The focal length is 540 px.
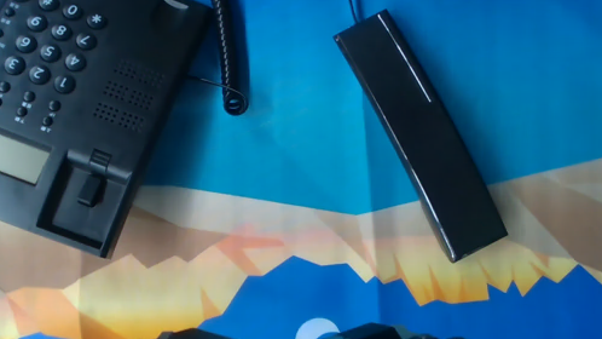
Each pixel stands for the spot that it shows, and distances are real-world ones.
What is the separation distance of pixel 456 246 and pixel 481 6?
0.186 meters

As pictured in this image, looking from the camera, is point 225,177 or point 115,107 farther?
point 225,177

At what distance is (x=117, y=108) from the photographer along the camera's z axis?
0.375 m

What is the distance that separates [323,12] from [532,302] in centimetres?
27.4

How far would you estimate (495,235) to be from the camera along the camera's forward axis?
15.70 inches

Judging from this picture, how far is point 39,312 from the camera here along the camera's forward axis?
0.408 metres

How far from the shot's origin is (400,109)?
1.300 feet

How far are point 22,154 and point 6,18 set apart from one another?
0.314 feet

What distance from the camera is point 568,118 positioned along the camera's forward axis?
0.428m

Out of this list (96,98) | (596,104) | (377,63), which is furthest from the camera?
(596,104)

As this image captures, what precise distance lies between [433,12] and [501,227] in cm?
17.0

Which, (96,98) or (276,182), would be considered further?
(276,182)

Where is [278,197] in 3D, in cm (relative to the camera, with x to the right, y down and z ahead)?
(-1.7, 2.2, 41.8)

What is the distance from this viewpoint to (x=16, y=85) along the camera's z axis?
1.214 ft

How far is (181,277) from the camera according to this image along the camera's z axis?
413 mm

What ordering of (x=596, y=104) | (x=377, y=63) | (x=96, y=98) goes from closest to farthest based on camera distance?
(x=96, y=98), (x=377, y=63), (x=596, y=104)

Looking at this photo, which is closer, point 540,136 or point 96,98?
point 96,98

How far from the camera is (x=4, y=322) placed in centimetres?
40.7

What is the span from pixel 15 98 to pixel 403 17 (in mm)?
286

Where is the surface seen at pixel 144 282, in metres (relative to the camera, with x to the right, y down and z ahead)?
(-0.119, 0.086, 0.412)

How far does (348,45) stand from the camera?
0.404 metres

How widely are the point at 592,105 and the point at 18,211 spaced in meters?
0.426

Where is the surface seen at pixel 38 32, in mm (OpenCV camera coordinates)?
(-182, -95, 379)
